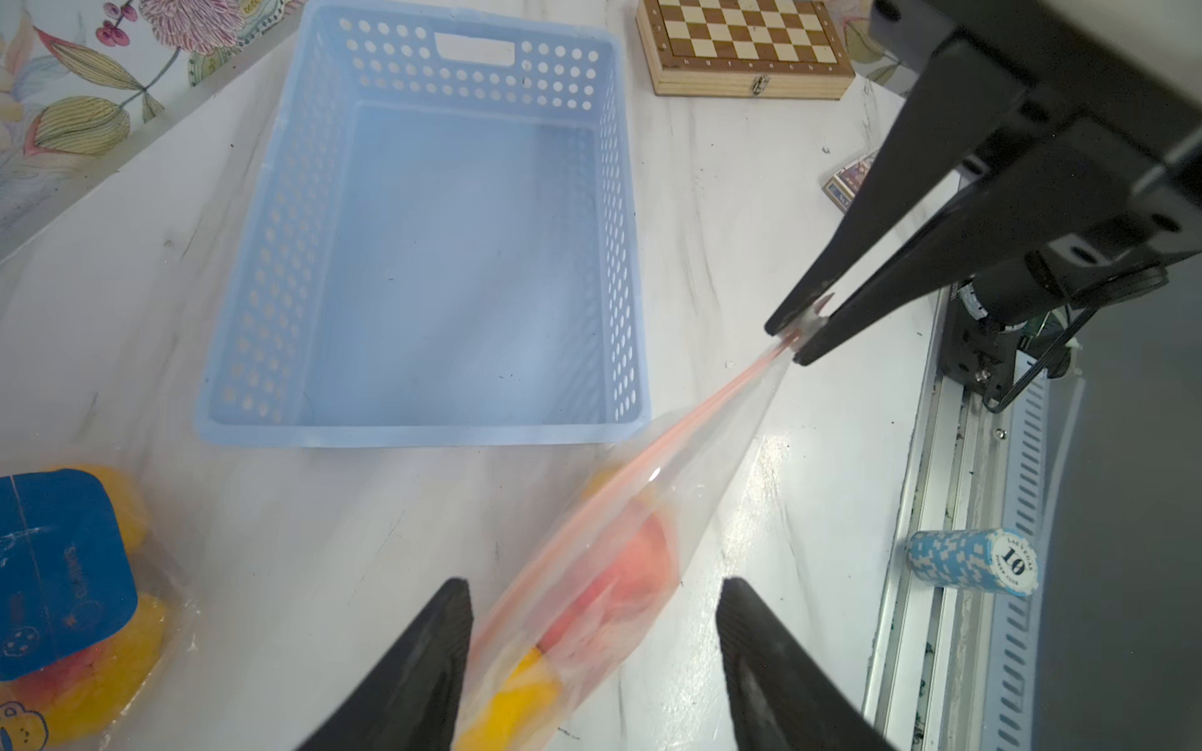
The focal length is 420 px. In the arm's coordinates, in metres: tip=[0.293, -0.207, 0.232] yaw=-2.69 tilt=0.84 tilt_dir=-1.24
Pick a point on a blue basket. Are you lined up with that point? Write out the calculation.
Blue basket: pixel (416, 435)
Going straight down, the gripper lands at: (555, 560)
Offset right in the image ≈ -0.083 m
Offset up in the image ≈ 0.065 m
Image right, in the arm's axes = (cos(yaw), sin(yaw)) = (cos(-2.69), sin(-2.69)) = (-0.900, -0.436)
Image up, in the arm's axes = (-sin(yaw), cos(yaw)) = (0.436, -0.900)
Move = offset right * image right + offset up * image up = -0.083 * (-0.900, -0.436) + 0.065 * (0.436, -0.900) = (0.103, -0.022) m
Target = tip + move = (0.293, -0.207) + (0.103, -0.022) = (0.396, -0.229) m
Distance to move = sqrt(0.103^2 + (-0.022)^2) = 0.105 m
Lined up (within 0.02 m)? 0.105 >= 0.02, so no
